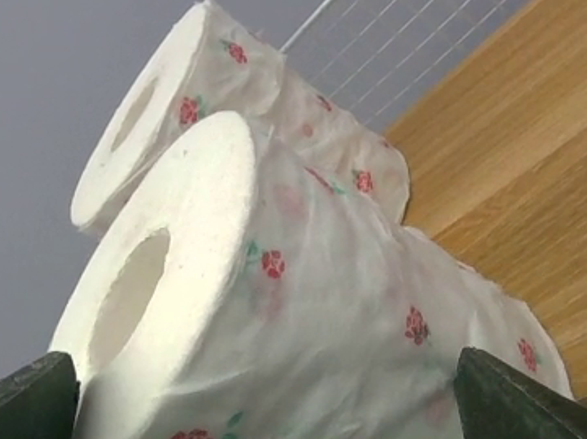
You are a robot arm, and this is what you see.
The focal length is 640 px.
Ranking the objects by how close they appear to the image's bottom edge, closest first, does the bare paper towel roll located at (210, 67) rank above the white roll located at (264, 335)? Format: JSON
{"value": "no"}
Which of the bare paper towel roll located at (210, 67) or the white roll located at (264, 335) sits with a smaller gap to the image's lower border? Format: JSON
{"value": "the white roll"}
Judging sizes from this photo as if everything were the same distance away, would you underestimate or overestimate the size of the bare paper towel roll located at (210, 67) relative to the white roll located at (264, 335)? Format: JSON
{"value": "underestimate"}
